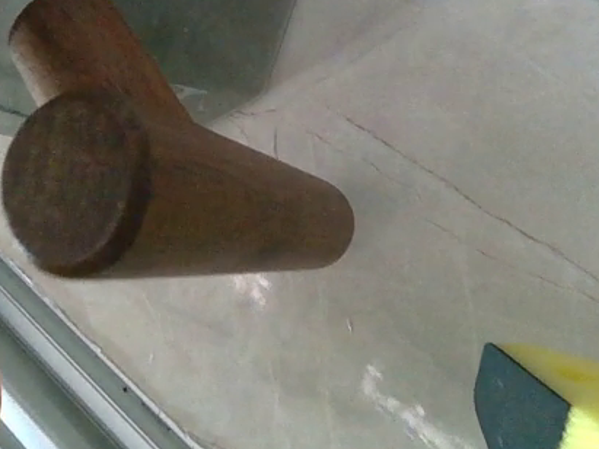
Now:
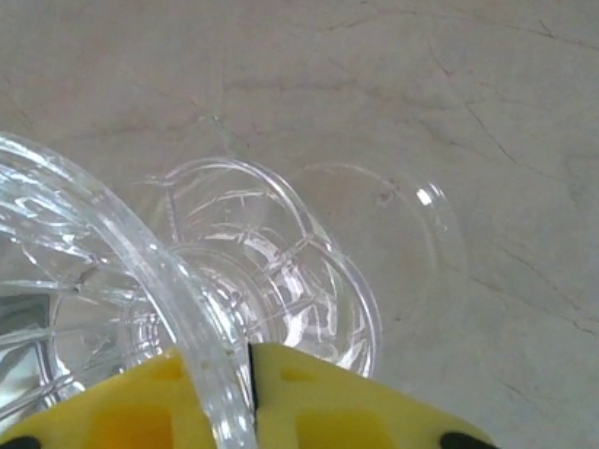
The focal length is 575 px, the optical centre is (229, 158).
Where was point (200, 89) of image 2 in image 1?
out of view
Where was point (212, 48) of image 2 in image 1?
out of view
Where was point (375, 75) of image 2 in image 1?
out of view
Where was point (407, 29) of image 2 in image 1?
out of view
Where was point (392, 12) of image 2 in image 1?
out of view
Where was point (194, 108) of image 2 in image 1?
out of view
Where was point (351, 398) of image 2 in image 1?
on the gripper
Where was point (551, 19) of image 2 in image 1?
out of view
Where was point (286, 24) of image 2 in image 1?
out of view
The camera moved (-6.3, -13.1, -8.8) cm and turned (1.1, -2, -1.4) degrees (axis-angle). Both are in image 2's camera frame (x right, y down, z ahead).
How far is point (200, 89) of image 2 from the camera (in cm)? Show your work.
Same point in image 1: out of view, so can't triangulate
Depth by eye ≈ 29.2 cm
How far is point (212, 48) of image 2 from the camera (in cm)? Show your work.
Same point in image 1: out of view, so can't triangulate
Depth by eye ≈ 29.1 cm
